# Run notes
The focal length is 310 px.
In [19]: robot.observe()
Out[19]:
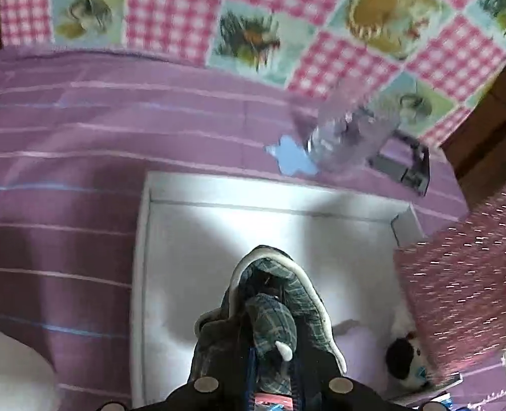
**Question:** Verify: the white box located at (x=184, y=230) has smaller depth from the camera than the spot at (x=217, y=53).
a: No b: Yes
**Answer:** b

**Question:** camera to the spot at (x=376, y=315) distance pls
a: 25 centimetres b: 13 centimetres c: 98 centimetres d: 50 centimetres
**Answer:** a

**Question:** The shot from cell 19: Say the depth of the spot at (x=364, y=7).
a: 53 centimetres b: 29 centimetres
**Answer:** b

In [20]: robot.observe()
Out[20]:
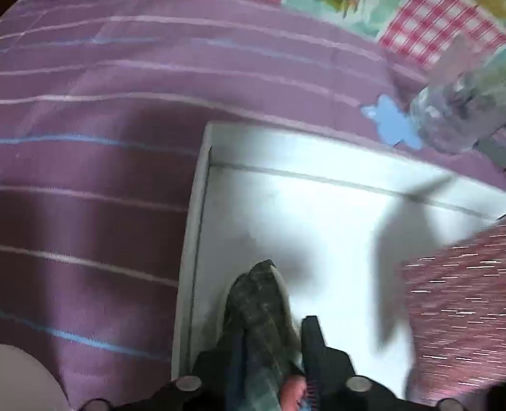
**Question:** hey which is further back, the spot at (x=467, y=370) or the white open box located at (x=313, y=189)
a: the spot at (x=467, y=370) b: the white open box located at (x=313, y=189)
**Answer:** b

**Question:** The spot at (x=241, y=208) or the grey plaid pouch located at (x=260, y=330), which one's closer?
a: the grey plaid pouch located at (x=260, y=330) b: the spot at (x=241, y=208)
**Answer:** a

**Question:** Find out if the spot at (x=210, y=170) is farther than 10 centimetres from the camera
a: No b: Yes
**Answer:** b

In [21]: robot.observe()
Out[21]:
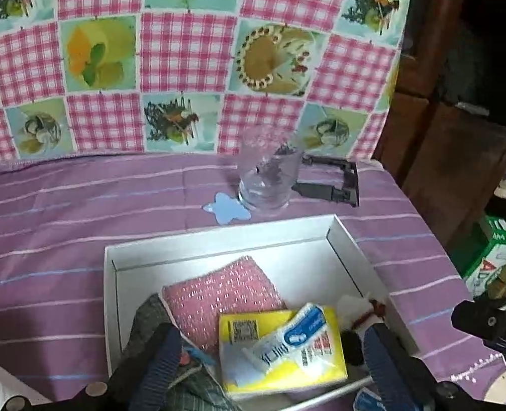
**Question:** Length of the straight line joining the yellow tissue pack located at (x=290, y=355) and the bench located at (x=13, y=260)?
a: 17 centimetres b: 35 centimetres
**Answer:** b

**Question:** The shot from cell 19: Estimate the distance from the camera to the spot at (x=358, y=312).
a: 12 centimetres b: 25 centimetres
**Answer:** b

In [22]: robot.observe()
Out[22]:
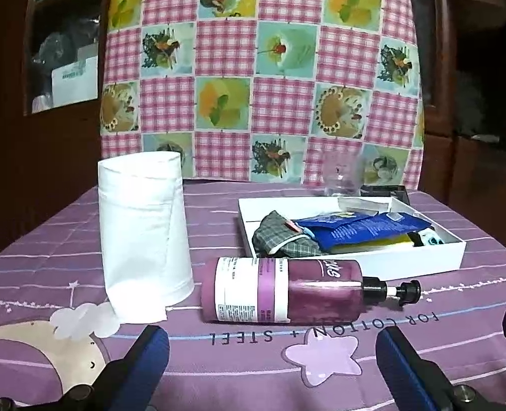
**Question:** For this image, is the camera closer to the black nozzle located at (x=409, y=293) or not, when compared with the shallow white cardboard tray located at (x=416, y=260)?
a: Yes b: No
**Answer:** a

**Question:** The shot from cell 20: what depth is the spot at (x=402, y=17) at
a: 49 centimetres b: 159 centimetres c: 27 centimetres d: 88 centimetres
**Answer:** c

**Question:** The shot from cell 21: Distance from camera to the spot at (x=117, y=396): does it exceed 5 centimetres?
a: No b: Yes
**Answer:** b

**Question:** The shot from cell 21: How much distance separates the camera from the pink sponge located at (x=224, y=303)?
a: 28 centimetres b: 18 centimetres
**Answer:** a

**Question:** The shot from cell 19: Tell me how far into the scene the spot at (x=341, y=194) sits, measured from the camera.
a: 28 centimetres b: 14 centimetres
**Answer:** a

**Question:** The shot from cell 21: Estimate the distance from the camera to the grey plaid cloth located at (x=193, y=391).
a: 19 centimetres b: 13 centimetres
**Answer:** a

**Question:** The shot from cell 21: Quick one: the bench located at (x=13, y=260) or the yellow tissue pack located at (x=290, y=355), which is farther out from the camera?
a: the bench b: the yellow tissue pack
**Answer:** a

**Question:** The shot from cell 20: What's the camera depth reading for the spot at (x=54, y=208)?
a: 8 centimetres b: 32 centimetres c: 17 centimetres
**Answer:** c

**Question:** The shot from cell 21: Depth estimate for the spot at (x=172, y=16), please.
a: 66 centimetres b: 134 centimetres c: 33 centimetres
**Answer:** c

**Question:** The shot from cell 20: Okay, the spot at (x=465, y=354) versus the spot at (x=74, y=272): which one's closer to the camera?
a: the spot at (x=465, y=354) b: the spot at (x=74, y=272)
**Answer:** a

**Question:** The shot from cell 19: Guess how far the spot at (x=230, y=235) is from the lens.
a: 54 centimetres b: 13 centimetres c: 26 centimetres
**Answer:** c

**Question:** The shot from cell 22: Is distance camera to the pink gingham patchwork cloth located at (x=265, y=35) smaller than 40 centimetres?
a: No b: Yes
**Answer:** a

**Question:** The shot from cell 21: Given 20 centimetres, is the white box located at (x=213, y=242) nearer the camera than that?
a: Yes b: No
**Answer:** b

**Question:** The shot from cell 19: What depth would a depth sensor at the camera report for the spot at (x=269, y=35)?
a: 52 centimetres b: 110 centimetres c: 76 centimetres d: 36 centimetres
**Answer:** d

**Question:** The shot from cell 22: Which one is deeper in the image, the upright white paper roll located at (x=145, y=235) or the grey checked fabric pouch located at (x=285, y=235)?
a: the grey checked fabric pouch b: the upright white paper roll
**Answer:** a

